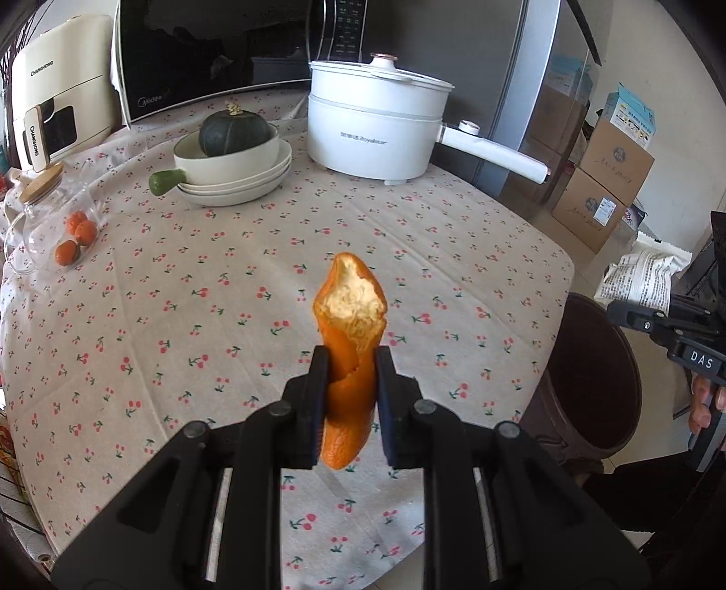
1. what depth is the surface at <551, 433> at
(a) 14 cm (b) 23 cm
b
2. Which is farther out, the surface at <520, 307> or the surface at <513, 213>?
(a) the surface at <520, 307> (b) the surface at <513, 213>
b
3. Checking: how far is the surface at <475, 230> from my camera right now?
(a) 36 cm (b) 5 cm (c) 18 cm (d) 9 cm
a
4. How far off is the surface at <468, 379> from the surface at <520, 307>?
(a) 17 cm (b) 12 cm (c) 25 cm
b
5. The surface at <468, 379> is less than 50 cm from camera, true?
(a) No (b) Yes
b
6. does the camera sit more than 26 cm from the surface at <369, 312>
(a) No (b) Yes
a
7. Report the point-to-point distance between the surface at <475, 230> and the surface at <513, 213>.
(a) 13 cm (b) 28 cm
a
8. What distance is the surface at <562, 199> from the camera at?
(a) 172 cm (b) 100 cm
b
